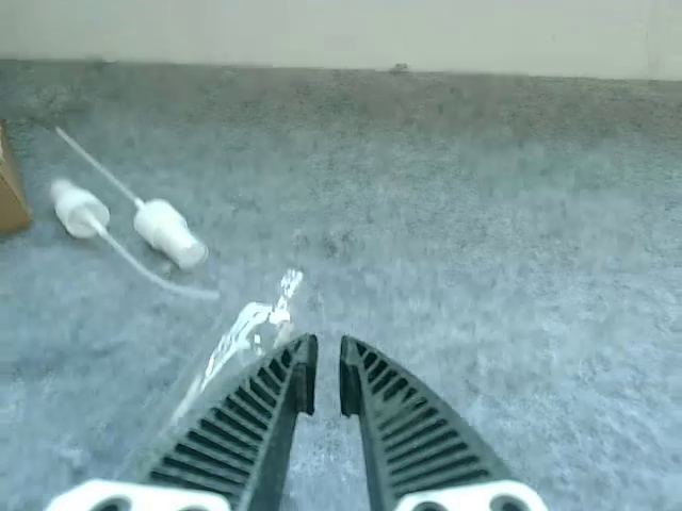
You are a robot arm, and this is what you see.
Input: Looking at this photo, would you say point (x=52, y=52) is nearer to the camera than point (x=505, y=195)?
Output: No
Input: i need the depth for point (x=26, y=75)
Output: ~41.2 cm
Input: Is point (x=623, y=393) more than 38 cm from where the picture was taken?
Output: No
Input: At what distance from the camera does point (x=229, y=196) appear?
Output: ~29.6 cm
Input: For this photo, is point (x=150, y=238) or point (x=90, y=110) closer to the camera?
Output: Point (x=150, y=238)
